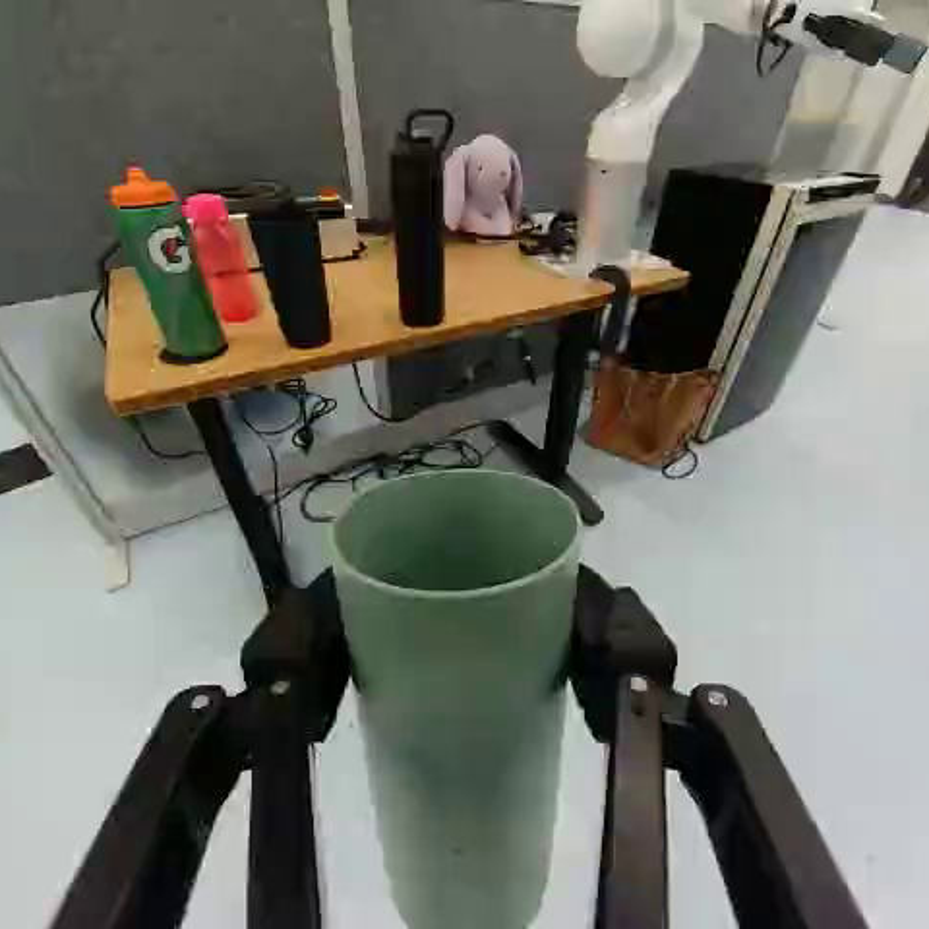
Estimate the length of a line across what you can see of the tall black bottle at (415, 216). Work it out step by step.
Physical size ~ 7.3 cm
Opposite edges: (392, 216), (443, 218)
Size in pixels = sqrt((443 - 392)**2 + (218 - 216)**2) = 51 px
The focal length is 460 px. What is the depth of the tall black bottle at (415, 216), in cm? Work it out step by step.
Distance from the camera = focal length * physical size / size in pixels = 460 * 7.3 / 51 = 65.8 cm
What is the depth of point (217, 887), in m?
0.71
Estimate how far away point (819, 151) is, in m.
1.95
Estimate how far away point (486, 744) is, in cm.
12.3
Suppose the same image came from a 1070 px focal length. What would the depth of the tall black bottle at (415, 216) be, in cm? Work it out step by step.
Distance from the camera = focal length * physical size / size in pixels = 1070 * 7.3 / 51 = 153.2 cm
